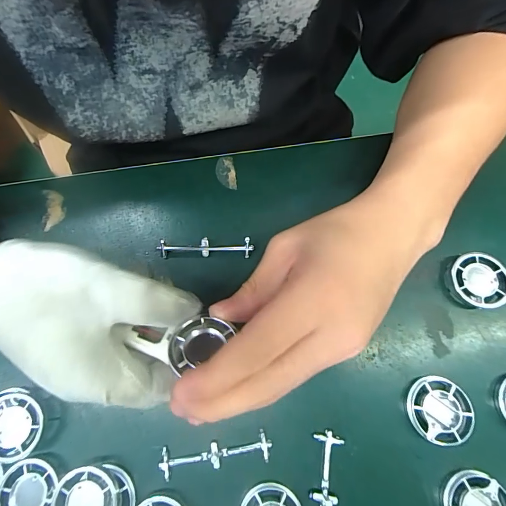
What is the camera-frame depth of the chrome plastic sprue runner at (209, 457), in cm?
21.6
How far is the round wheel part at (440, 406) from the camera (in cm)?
22.2
